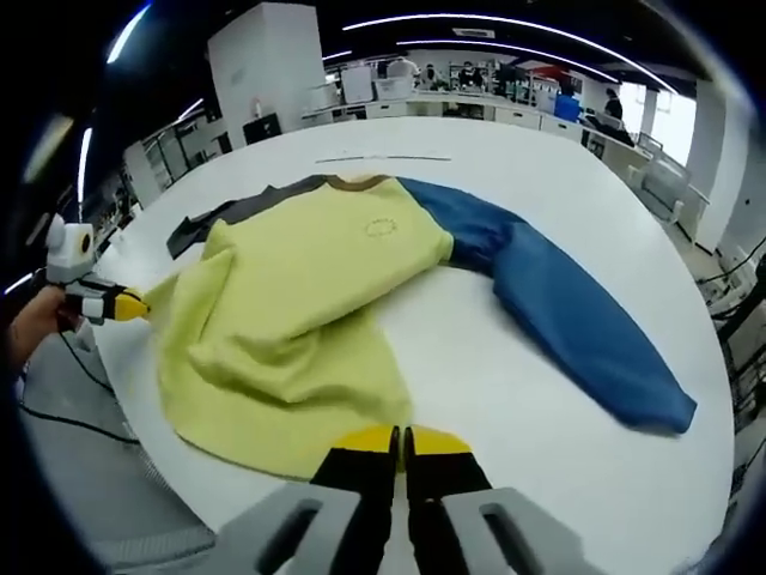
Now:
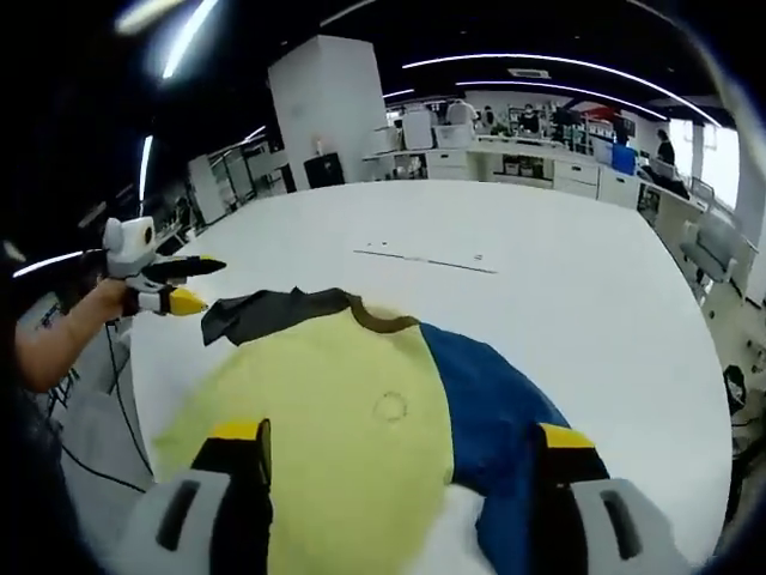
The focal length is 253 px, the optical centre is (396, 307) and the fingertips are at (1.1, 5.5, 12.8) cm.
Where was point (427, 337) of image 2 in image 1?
[403, 183]
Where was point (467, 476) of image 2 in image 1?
[464, 254]
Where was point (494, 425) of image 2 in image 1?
[478, 227]
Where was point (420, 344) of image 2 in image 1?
[398, 188]
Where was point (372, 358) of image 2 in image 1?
[355, 206]
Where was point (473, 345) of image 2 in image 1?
[444, 189]
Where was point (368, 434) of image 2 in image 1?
[361, 246]
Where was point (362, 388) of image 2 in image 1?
[350, 222]
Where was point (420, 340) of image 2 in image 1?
[397, 186]
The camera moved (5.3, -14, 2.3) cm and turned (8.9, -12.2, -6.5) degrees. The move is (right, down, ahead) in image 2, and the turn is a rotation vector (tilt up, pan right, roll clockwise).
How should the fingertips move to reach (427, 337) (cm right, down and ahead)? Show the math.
Match in image 1: (403, 183)
Lens distortion: too large to triangulate
Depth by eye ≈ 28.5 cm
Right of the camera = (x − centre x) × depth / focal length = (427 − 396) × 28.5 / 253 = 3.5 cm
Down from the camera = (y − centre y) × depth / focal length = (337 − 307) × 28.5 / 253 = 3.4 cm
From the fingertips = (right, down, depth) − fingertips = (3.5, 3.4, 28.5) − (1.1, 5.5, 12.8) = (2.4, -2.1, 15.7) cm
Between the fingers? no
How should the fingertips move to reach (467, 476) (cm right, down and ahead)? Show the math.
Match in image 1: (464, 254)
Lens distortion: too large to triangulate
Depth by eye ≈ 16.6 cm
Right of the camera ≈ 5.7 cm
Down from the camera ≈ 13.6 cm
From the fingertips = (right, down, depth) − fingertips = (5.7, 13.6, 16.6) − (1.1, 5.5, 12.8) = (4.6, 8.1, 3.8) cm
Between the fingers? no
